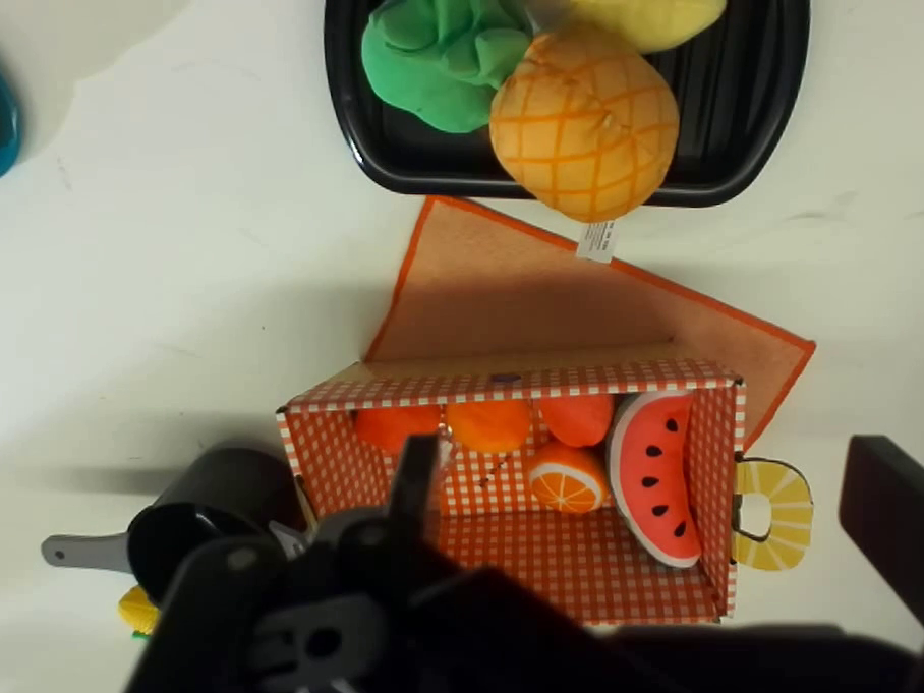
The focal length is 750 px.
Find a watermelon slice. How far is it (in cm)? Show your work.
Position in the image: (648, 436)
Opposite edges: (610, 483), (685, 478)
Size in pixels = sqrt((685 - 610)**2 + (483 - 478)**2) = 75 px
True size ~ 4.7 cm
Distance = focal length * true size / size in pixels = 750 * 4.7 / 75 = 47.0 cm
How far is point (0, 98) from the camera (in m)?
0.45
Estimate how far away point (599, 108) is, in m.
0.34
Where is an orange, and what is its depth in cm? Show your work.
Position in the image: (563, 469)
Opposite edges: (526, 465), (606, 491)
Size in pixels = sqrt((606 - 526)**2 + (491 - 465)**2) = 84 px
True size ~ 5.7 cm
Distance = focal length * true size / size in pixels = 750 * 5.7 / 84 = 50.9 cm
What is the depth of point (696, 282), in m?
0.49
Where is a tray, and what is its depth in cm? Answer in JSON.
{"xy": [735, 72], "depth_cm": 42.2}
